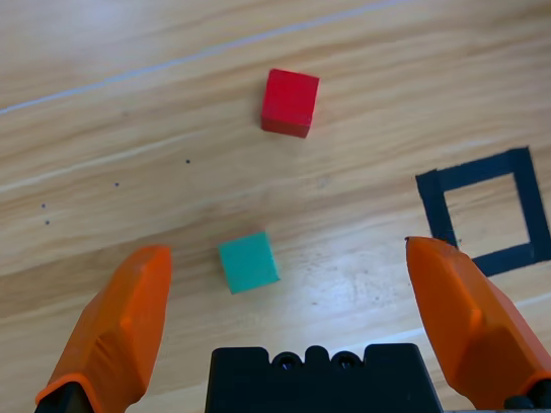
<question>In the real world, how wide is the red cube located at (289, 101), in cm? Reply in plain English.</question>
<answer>The width across the red cube located at (289, 101) works out to 4.1 cm.</answer>
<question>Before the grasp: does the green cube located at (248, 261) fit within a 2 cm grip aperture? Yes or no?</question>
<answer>no</answer>
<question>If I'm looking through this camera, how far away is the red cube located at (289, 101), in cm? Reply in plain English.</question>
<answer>From the lens, the red cube located at (289, 101) is about 30.9 cm away.</answer>
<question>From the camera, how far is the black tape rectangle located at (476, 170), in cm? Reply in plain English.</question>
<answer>The estimated depth of the black tape rectangle located at (476, 170) from the camera is 34.6 cm.</answer>
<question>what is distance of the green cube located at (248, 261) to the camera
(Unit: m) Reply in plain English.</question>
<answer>The green cube located at (248, 261) has a depth from the camera of 0.311 m.</answer>
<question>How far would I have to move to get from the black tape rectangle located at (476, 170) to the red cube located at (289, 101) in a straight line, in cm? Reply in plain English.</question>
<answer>The 3D distance between the black tape rectangle located at (476, 170) and the red cube located at (289, 101) comes to 17.7 cm.</answer>
